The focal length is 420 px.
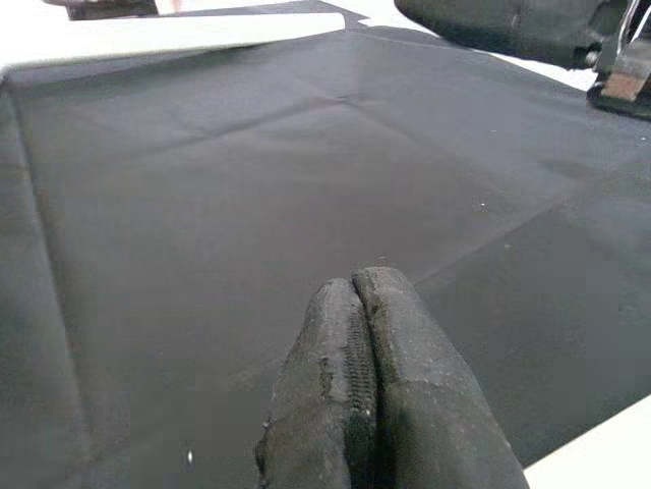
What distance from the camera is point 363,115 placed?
42.1 centimetres

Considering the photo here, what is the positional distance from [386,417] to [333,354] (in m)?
0.012

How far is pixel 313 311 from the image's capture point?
7.9cm

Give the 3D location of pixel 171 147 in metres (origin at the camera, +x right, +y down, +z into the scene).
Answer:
(-0.140, -0.084, 0.365)

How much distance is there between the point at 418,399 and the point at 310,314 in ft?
0.088

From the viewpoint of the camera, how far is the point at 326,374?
2.42 inches

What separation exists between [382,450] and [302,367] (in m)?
0.017

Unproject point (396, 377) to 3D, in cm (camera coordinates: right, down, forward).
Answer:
(1.0, 2.0, 6.2)

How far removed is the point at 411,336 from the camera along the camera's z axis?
0.068 meters

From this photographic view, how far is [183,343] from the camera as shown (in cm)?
19.8

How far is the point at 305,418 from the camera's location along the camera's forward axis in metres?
0.058

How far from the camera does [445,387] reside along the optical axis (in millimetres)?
61

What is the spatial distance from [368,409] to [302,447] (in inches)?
0.42

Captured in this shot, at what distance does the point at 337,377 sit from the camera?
0.061 meters

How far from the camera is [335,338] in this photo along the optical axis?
0.068m

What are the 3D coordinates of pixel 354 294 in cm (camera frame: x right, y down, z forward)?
(0.5, 1.0, 8.4)
